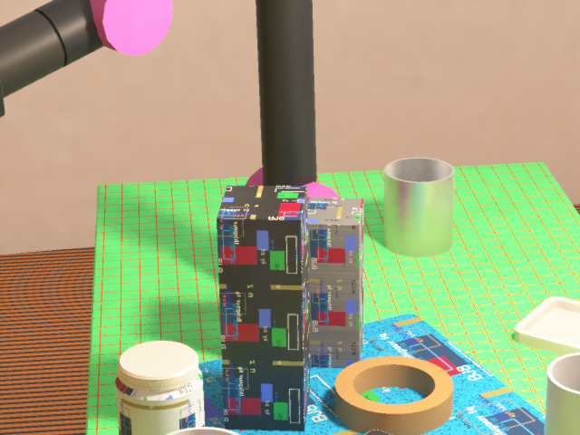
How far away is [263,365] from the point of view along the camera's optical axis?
1.40m

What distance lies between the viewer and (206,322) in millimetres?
1637

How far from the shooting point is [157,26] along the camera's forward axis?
142.8 centimetres

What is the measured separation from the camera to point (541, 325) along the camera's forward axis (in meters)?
1.61

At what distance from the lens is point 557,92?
3.92m

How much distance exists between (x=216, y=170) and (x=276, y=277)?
2476 mm

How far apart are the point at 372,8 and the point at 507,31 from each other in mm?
343

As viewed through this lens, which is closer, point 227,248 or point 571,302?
point 227,248

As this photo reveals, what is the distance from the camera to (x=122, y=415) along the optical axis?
1335 mm

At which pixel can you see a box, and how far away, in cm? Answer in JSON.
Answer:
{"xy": [264, 306], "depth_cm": 138.1}

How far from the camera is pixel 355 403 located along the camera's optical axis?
1.43 meters

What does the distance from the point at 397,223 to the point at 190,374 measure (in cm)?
50.7

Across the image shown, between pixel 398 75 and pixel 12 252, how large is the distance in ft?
3.38

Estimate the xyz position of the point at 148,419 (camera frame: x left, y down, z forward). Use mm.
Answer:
(119, 169, 1320)

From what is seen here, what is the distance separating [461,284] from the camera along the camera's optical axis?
171.0 centimetres

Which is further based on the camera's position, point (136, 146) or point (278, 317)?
point (136, 146)

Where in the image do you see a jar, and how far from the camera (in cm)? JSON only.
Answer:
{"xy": [159, 389], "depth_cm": 131.1}

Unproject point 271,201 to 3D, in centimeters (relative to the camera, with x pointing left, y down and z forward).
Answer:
(1.6, -1.4, 138.4)

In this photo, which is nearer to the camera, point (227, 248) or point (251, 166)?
point (227, 248)
